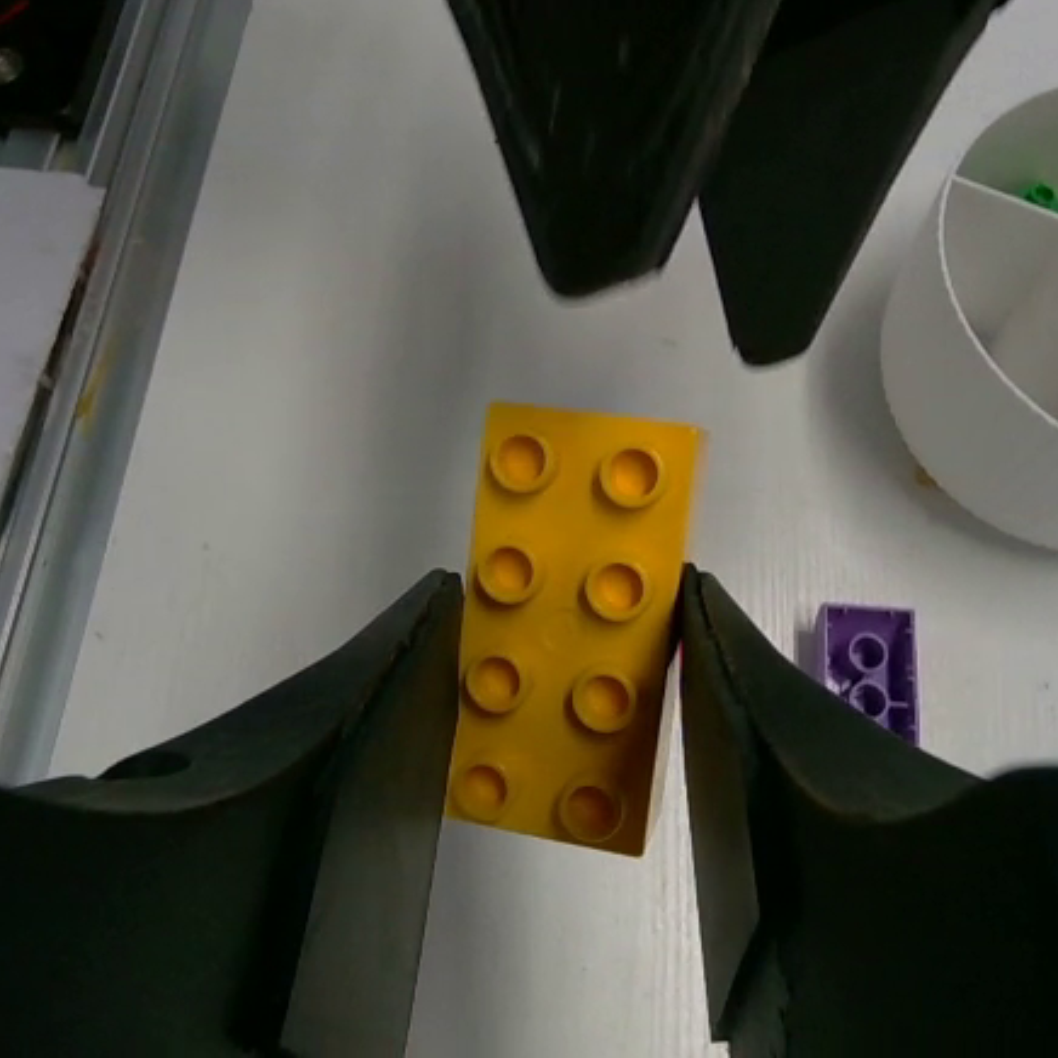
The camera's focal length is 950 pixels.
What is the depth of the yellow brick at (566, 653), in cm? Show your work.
Actual span ≈ 6.1 cm
Endpoints: (545, 836), (595, 417)
Apparent span = √((595 − 545)² + (836 − 417)²) = 422 px
Distance from the camera = focal length × actual span ÷ apparent span = 950 × 6.1 ÷ 422 = 13.7 cm
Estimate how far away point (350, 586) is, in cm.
34.3
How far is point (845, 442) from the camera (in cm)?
36.9
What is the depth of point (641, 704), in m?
0.137
